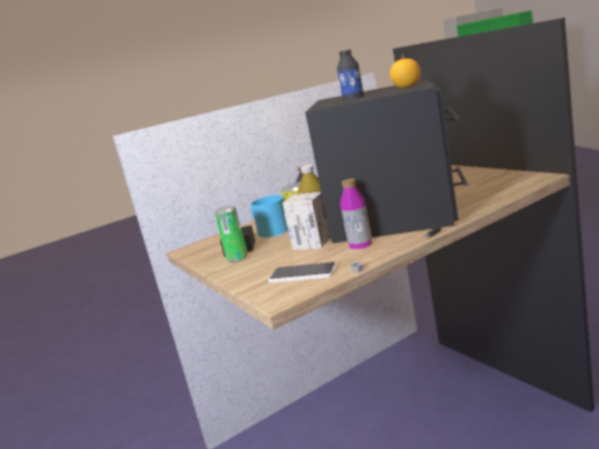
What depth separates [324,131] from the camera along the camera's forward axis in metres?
1.241

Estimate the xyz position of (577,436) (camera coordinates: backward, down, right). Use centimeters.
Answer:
(-158.7, 61.7, 80.8)

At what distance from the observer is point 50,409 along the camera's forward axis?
2379 mm

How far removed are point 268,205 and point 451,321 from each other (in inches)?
39.77

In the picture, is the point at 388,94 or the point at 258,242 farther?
the point at 258,242

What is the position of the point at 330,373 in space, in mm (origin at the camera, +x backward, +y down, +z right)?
(-2122, 572, 121)

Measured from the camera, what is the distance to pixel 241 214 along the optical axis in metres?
1.823

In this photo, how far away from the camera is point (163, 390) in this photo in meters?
2.321

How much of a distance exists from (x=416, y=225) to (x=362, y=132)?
255mm

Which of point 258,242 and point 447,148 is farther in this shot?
point 258,242

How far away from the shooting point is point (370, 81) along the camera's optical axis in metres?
2.013

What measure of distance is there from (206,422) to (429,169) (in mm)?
1187

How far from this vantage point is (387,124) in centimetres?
121.5

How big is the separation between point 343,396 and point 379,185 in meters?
1.039

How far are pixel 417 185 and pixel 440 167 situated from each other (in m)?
0.067

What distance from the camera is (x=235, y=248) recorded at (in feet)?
4.378

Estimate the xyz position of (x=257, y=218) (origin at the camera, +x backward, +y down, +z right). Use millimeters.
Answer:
(-1475, -18, -112)

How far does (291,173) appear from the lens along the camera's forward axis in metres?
1.897

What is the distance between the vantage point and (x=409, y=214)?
4.184ft

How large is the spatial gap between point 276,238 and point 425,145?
18.62 inches
